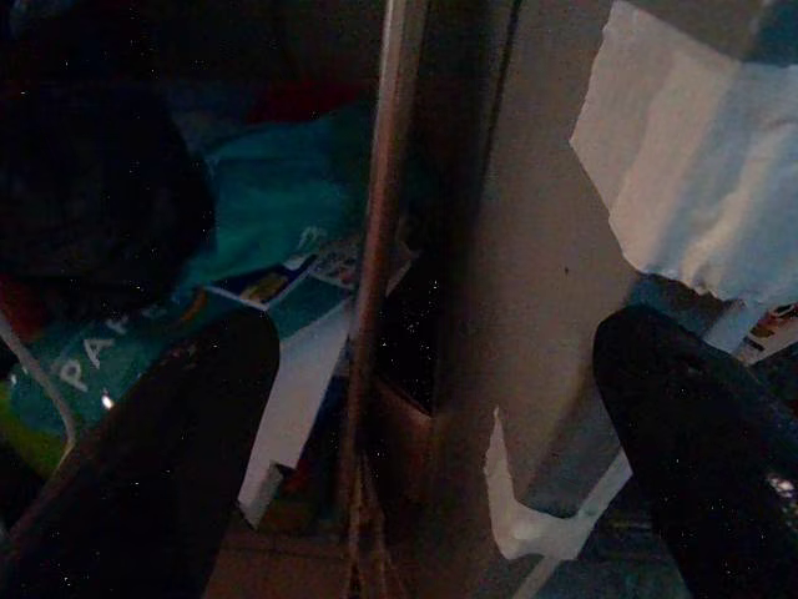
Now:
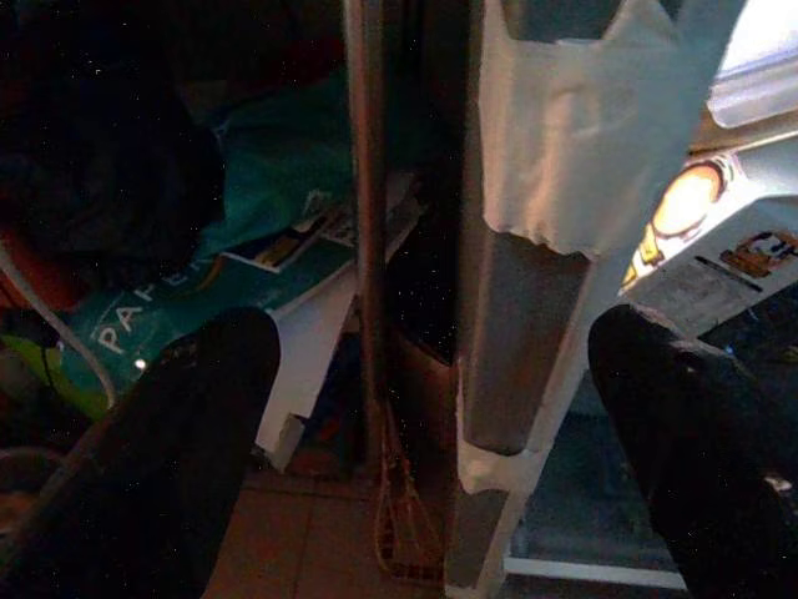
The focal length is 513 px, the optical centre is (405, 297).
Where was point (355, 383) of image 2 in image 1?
[332, 432]
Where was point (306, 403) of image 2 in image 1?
[290, 450]
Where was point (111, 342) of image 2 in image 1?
[75, 378]
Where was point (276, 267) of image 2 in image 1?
[264, 304]
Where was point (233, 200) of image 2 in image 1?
[225, 231]
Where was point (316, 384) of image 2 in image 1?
[302, 432]
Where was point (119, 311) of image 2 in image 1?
[86, 343]
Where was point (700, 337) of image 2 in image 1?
hidden
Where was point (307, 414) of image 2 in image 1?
[290, 463]
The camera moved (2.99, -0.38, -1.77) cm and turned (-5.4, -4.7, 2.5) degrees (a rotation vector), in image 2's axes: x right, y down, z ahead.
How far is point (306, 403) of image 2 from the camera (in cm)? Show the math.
Match in image 1: (290, 450)
Lens distortion: small
With the camera's turn undone = (290, 450) rotated by (5.4, 4.7, -2.5) degrees = (341, 401)
Shift in x = 341 - 306 = 35 px
Pixels from centre = 341 - 405 = -64 px
Depth = (focal length * move right - pixels from centre * move ahead) / shift = (513 * 2.99 - (-64) * (-1.77)) / 35 = (1533.87 - 113.28) / 35 = 1420.59 / 35 = 40.6 cm
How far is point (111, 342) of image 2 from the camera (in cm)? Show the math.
Match in image 1: (75, 378)
Lens distortion: small
With the camera's turn undone = (75, 378) rotated by (5.4, 4.7, -2.5) degrees = (137, 339)
Shift in x = 137 - 111 = 26 px
Pixels from centre = 137 - 405 = -268 px
Depth = (focal length * move right - pixels from centre * move ahead) / shift = (513 * 2.99 - (-268) * (-1.77)) / 26 = (1533.87 - 474.36) / 26 = 1059.51 / 26 = 40.8 cm
